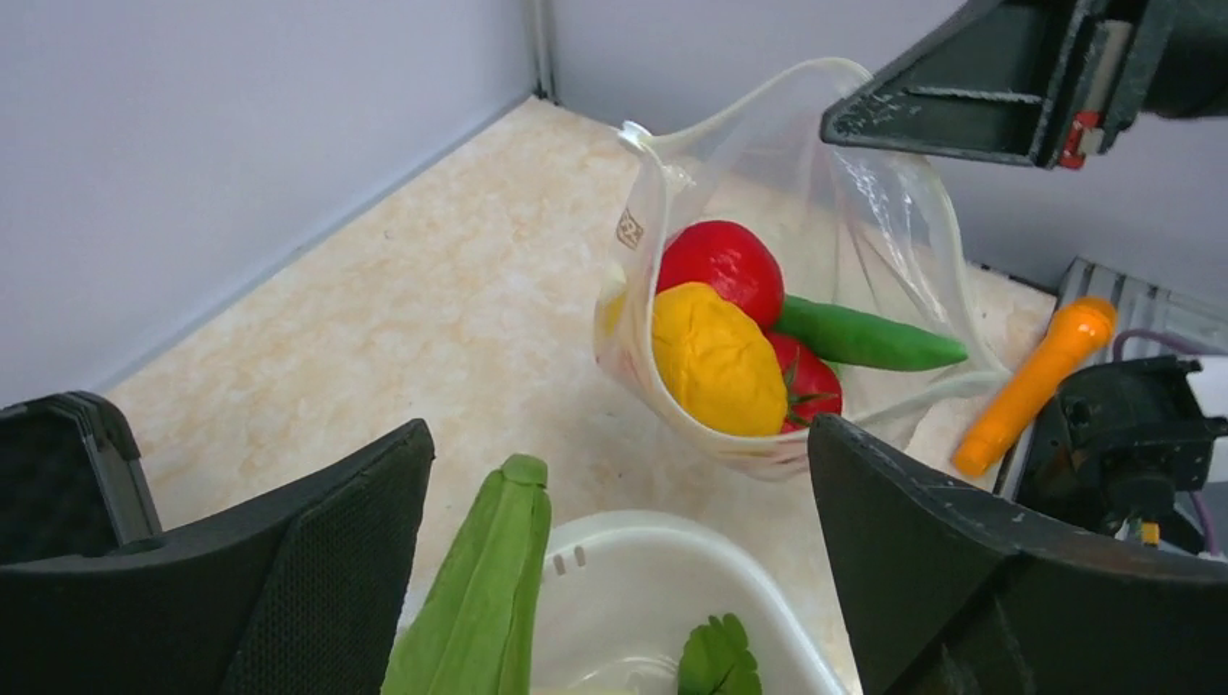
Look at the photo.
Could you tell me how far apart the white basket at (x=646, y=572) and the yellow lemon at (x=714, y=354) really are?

Estimated: 15 centimeters.

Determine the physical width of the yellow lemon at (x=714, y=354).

It measures about 5 centimeters.

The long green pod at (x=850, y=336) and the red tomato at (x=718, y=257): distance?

About 8 centimeters, straight-line.

